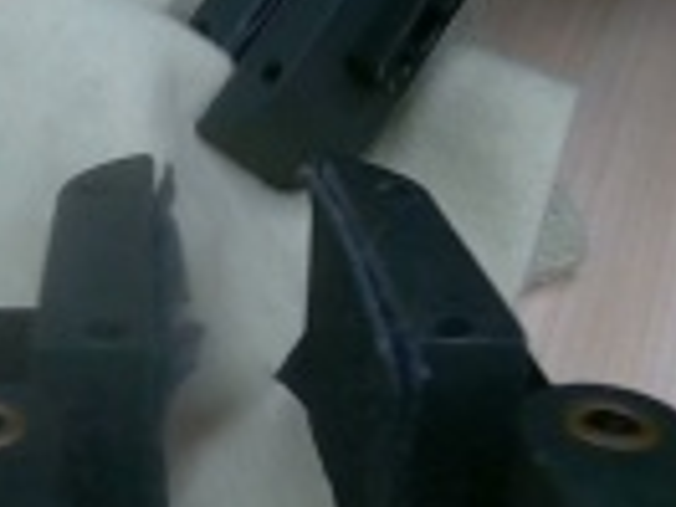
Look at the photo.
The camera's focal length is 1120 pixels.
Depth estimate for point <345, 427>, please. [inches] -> 3.4
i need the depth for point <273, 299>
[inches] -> 4.7
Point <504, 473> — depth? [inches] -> 3.0
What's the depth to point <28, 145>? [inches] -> 4.3
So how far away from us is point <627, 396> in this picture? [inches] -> 2.9
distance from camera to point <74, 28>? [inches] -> 4.4
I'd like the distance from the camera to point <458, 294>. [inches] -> 3.2
